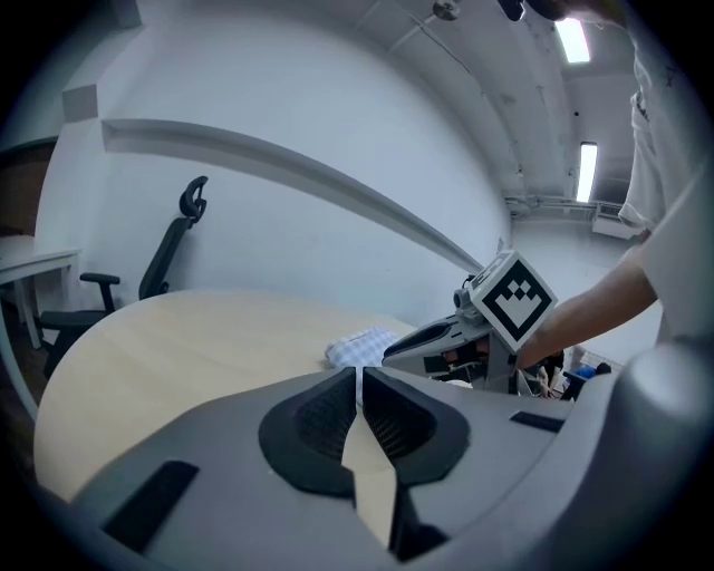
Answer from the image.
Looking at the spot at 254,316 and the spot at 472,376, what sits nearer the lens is the spot at 472,376.
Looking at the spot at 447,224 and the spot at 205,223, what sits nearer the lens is the spot at 205,223.
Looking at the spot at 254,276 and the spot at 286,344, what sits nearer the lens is the spot at 286,344.
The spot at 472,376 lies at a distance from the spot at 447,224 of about 180.5 cm.
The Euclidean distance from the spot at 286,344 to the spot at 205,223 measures 91.0 cm.
